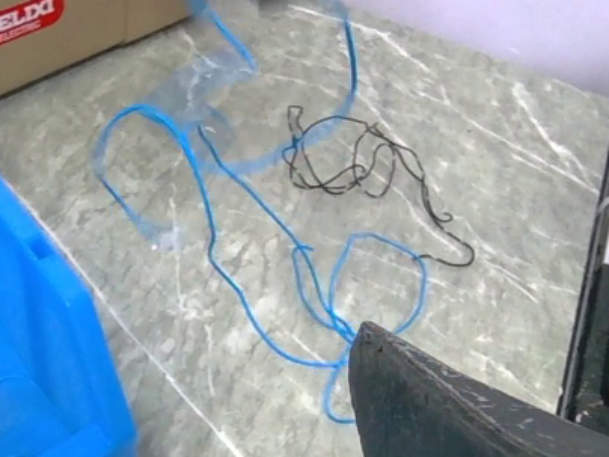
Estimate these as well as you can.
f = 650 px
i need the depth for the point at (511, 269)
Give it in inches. 18.3 in from the camera.
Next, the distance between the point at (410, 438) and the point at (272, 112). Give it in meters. About 0.440 m, straight-line.
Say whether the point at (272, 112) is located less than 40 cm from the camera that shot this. No
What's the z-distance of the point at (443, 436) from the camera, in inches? The depth is 3.9 in.
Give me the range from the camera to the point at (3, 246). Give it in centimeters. 26.4 cm or so.
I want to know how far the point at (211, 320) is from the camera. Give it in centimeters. I'd say 37.7 cm.
